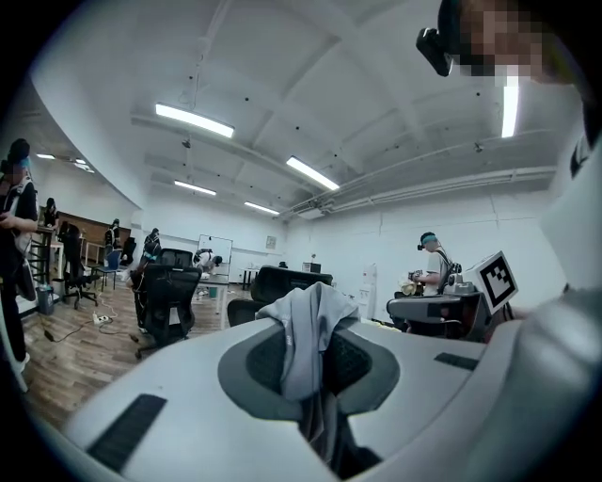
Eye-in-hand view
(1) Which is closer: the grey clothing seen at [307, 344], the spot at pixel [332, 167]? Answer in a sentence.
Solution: Between the grey clothing seen at [307, 344] and the spot at pixel [332, 167], the one closer to the camera is the grey clothing seen at [307, 344].
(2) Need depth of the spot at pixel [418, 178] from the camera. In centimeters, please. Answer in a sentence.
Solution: Along the camera's viewing axis, the spot at pixel [418, 178] is 240.6 centimeters out.
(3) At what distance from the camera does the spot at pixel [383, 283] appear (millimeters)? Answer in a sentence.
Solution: The depth of the spot at pixel [383, 283] is 2888 millimeters.
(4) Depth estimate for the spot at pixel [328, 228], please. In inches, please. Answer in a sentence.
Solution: In camera coordinates, the spot at pixel [328, 228] has a depth of 175.2 inches.
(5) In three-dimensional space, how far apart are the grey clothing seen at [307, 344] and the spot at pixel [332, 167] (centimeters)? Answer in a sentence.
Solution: A string stretched from the grey clothing seen at [307, 344] to the spot at pixel [332, 167] would measure 384.7 centimeters.
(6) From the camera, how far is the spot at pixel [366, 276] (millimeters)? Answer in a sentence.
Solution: From where the picture was taken, the spot at pixel [366, 276] is about 3068 millimeters away.
